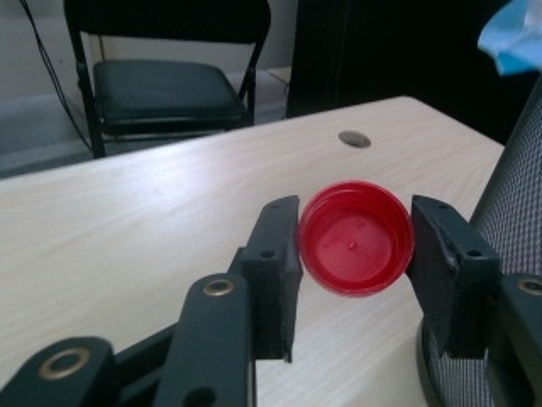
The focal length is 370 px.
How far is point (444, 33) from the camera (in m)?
1.512
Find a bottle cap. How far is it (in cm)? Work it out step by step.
Position in the image: (353, 238)
Opposite edges: (357, 182), (357, 295)
Span in the image = 295 − 182 = 113 px
Physical span ≈ 3.1 cm
Depth = focal length × physical span / span in the image = 370 × 3.1 / 113 = 10.2 cm
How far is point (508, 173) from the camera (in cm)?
20.1
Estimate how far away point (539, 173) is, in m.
0.179
